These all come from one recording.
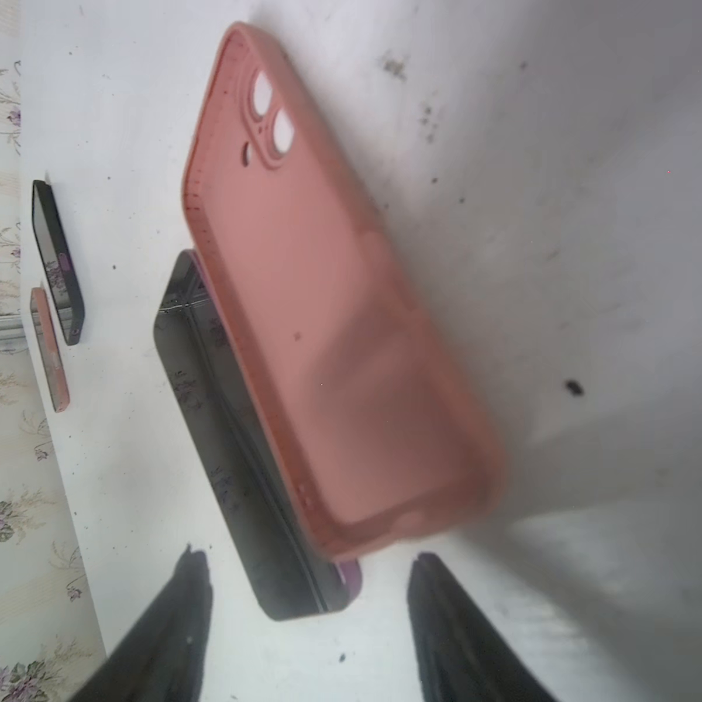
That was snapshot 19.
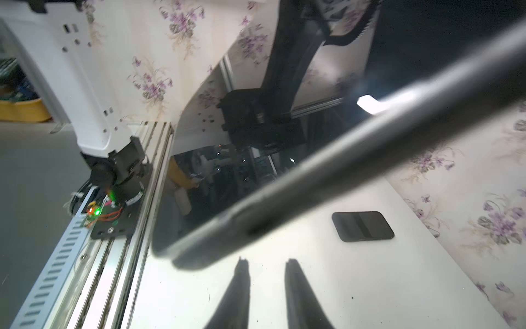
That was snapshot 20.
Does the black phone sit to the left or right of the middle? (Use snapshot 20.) Right
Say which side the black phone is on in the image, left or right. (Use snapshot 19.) Left
